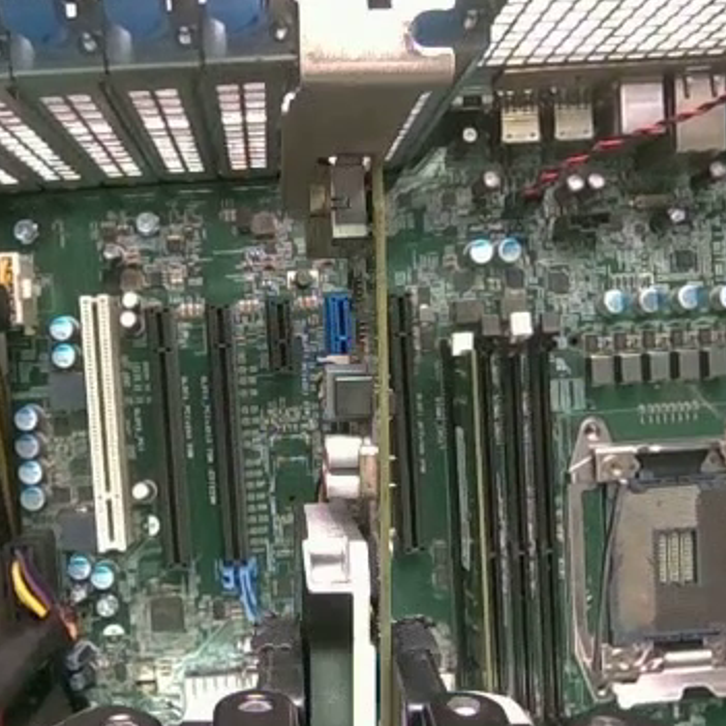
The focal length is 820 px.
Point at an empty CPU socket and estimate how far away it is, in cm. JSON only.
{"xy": [675, 553], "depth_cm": 28.9}
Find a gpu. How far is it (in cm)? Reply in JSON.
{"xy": [342, 617], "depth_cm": 13.5}
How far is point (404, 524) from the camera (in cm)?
28.2
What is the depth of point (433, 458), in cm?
28.5
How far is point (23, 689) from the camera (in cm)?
22.7
